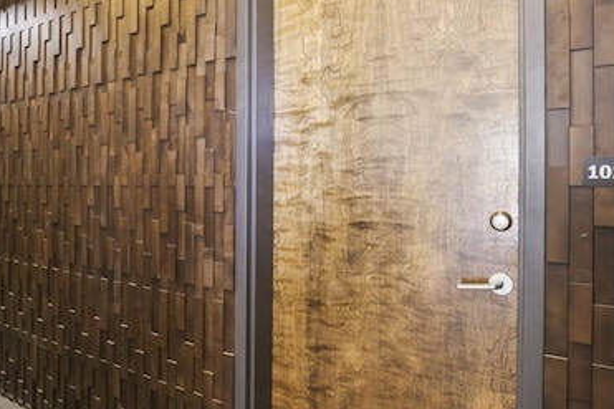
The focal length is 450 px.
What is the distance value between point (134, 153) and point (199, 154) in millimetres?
412

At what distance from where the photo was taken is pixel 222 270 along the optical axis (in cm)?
186

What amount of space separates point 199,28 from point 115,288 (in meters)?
1.31

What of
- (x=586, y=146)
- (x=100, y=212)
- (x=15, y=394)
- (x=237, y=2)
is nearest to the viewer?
(x=586, y=146)

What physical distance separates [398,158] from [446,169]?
0.17 meters

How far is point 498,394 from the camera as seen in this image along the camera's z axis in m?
1.62

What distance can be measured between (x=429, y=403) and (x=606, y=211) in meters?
0.86

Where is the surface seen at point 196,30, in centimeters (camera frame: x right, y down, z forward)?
(-48, -75, 186)

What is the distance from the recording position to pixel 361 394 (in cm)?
182

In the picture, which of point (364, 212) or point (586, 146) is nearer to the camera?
point (586, 146)

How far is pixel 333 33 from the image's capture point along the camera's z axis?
1776mm

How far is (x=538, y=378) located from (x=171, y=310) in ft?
4.50

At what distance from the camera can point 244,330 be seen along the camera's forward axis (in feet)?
6.01

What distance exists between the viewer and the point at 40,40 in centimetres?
240

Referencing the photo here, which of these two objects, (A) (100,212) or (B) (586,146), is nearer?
(B) (586,146)

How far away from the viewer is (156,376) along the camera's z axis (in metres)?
2.05

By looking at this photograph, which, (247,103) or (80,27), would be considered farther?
(80,27)

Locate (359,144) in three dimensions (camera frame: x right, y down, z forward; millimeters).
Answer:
(186, -229, 1768)

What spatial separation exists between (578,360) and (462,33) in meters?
1.02

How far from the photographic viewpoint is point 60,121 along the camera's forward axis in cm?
234

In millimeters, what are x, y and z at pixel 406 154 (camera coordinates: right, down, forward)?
(339, -182, 1701)

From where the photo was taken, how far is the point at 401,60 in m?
1.69

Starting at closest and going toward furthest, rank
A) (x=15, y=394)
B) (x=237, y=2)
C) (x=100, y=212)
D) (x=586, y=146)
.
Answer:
(x=586, y=146), (x=237, y=2), (x=100, y=212), (x=15, y=394)
